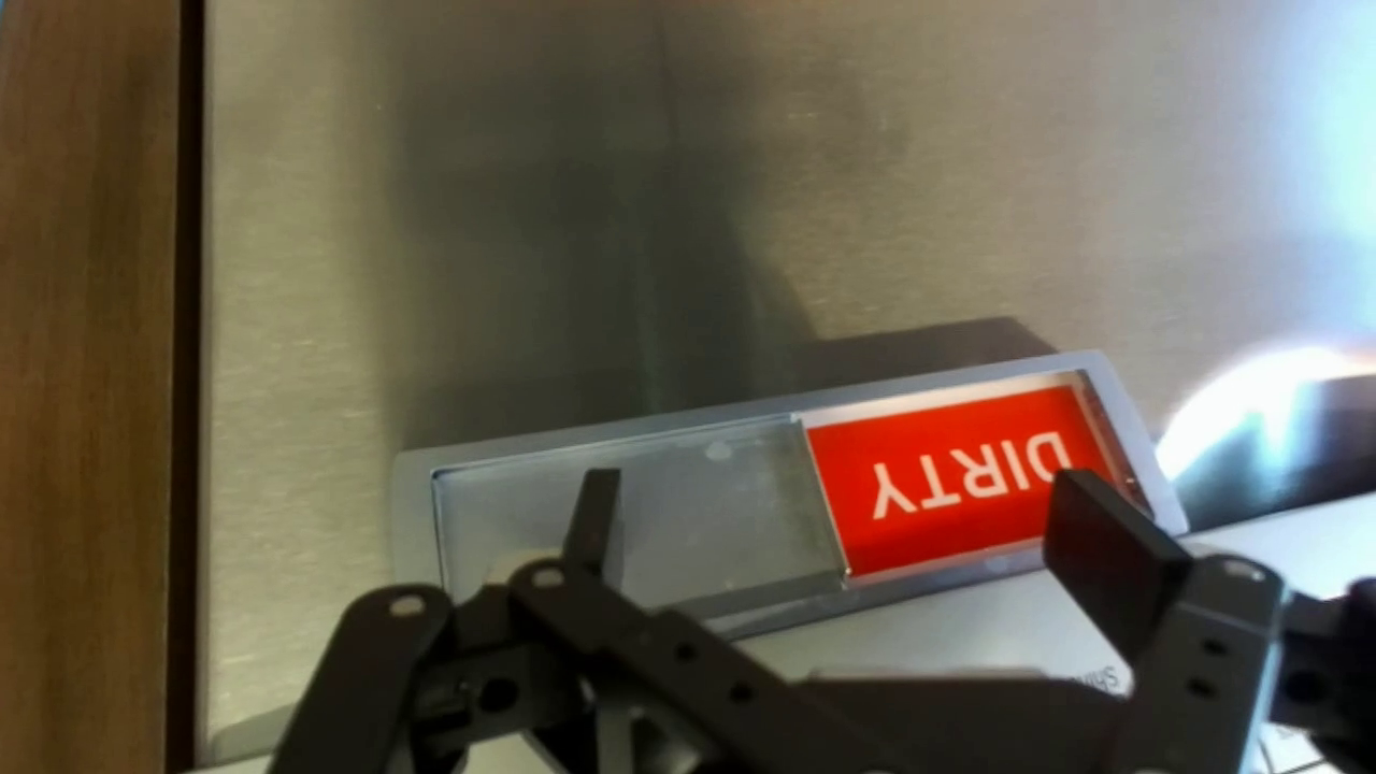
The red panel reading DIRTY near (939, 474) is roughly 4 centimeters across.
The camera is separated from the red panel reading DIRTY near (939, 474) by 19 centimeters.
